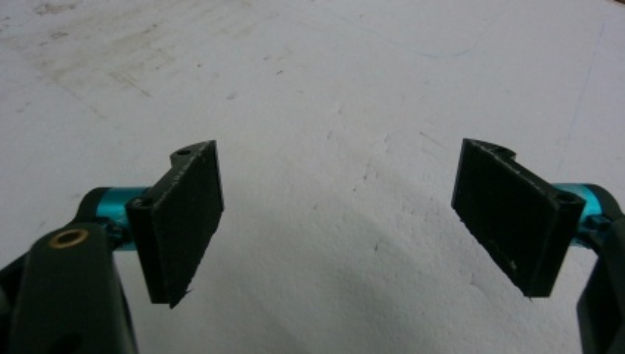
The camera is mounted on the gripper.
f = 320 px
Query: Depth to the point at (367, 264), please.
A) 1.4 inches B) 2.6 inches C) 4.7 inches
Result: C)
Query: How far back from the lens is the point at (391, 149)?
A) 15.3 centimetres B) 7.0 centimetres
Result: A)
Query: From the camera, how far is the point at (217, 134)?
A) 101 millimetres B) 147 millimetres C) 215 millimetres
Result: B)
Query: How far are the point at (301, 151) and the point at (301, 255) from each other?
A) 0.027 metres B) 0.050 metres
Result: B)
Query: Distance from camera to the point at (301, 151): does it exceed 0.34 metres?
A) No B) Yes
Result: A)
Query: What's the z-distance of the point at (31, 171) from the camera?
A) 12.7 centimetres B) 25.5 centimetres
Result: A)
